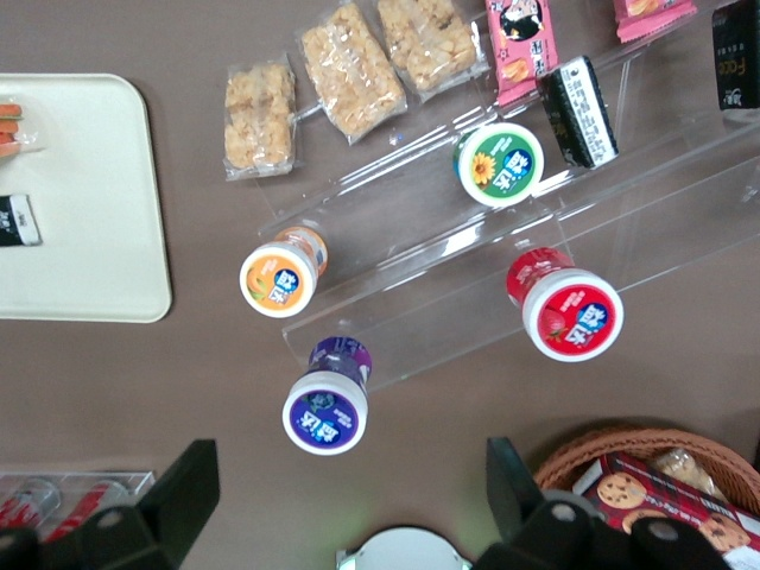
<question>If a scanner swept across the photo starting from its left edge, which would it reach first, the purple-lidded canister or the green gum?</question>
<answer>the purple-lidded canister</answer>
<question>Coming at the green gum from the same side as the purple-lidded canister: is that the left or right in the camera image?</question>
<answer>left</answer>
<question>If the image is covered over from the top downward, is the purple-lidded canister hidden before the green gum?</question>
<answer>no</answer>
